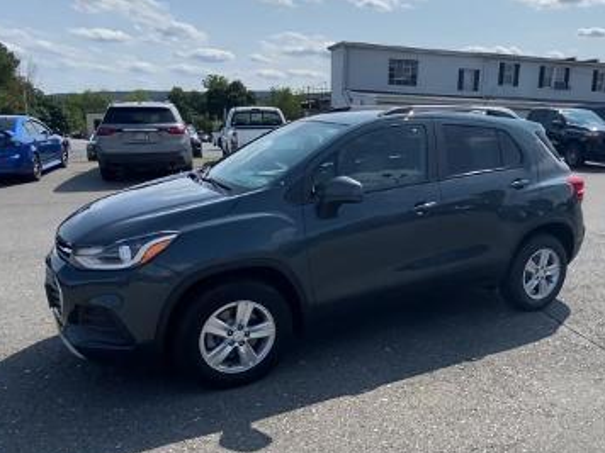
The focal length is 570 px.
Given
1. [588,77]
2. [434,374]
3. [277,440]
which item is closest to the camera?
[277,440]

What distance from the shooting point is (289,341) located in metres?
3.98

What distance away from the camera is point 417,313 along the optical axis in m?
4.83

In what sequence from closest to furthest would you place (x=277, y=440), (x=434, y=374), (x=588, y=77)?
1. (x=277, y=440)
2. (x=434, y=374)
3. (x=588, y=77)

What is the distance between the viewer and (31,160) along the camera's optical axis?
1297 cm

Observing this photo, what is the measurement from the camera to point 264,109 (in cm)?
1848

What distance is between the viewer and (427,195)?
4.11 metres

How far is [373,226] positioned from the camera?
153 inches

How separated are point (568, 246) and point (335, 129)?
246 cm

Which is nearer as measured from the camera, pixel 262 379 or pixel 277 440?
pixel 277 440

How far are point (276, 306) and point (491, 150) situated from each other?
2216mm

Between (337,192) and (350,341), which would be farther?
(350,341)

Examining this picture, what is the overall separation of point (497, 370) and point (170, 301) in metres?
2.17

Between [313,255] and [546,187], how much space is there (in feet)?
7.45

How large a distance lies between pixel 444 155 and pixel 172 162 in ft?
30.0

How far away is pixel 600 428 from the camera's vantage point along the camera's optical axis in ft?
9.91

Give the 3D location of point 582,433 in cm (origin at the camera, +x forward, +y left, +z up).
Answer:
(298, -155, -116)

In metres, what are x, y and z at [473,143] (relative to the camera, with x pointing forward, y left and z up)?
(4.45, -1.37, 0.67)

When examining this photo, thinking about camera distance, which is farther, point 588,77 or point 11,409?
point 588,77

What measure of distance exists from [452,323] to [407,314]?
1.33ft

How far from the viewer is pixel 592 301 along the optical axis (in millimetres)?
5015

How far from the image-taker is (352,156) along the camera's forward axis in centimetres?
396

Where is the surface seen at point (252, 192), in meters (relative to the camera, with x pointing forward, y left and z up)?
(3.75, 0.31, 0.22)
